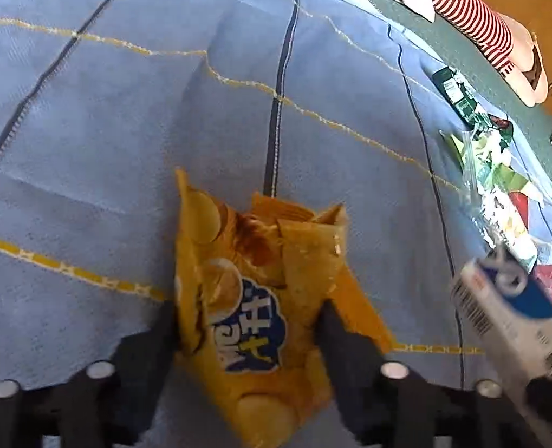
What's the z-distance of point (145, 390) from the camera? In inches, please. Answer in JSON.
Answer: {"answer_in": 2.8}
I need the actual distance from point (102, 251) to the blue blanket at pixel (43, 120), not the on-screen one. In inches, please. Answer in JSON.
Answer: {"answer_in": 3.3}
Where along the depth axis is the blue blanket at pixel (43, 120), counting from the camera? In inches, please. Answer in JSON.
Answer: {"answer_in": 5.6}
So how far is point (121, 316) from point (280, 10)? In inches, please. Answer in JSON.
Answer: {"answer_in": 12.4}
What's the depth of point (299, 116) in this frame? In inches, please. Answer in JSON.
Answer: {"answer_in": 9.1}
